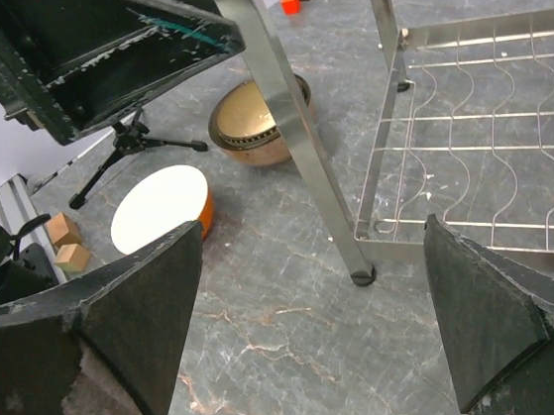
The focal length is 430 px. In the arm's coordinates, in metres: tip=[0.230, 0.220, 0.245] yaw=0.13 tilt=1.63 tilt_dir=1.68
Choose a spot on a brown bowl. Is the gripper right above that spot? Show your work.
Brown bowl: at (244, 134)
Going straight down, the gripper lands at: (412, 407)
Gap right in the image ≈ -0.134 m
Gap up in the image ≈ 0.270 m
Image right, in the arm's axes = (cos(yaw), sin(yaw)) = (cos(0.13), sin(0.13)) = (0.992, 0.130)
Image up, in the arm's axes = (-sin(yaw), cos(yaw)) = (-0.130, 0.992)
Move = gap right · image right + gap up · image up = -0.134 · (0.992, 0.130) + 0.270 · (-0.130, 0.992) = (-0.168, 0.250) m
Target = tip + move = (0.230, 0.220) + (-0.168, 0.250) = (0.062, 0.470) m
Length of the move = √((-0.168)² + 0.250²) = 0.301 m
Lined up (within 0.02 m)? 0.301 ≥ 0.02, so no
